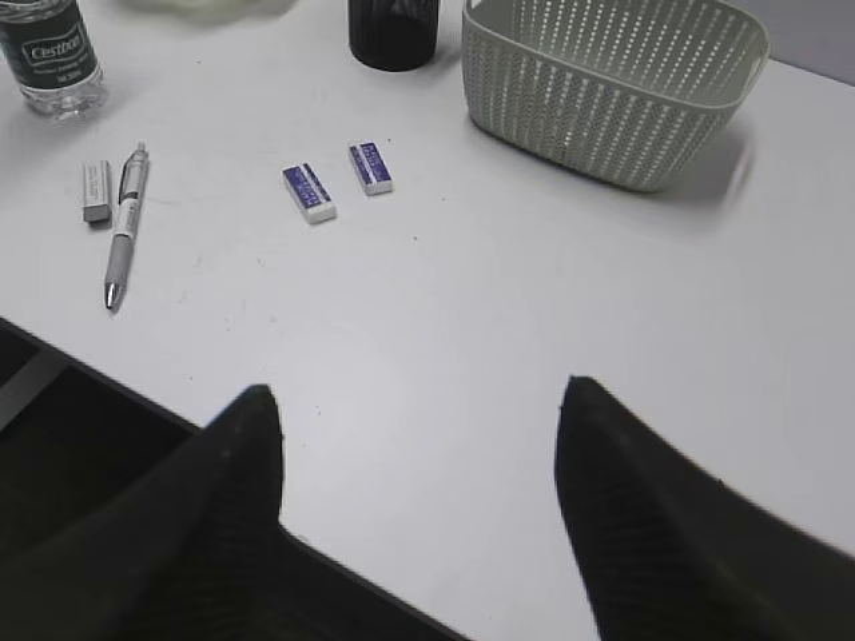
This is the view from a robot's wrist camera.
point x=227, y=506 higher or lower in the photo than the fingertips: Lower.
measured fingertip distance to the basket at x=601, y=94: 14 inches.
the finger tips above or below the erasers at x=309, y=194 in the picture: Below.
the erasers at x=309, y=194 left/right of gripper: Left.
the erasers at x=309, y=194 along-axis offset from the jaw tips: 13 inches.
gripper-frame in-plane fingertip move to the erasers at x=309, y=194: Left by 3 inches and down by 2 inches.
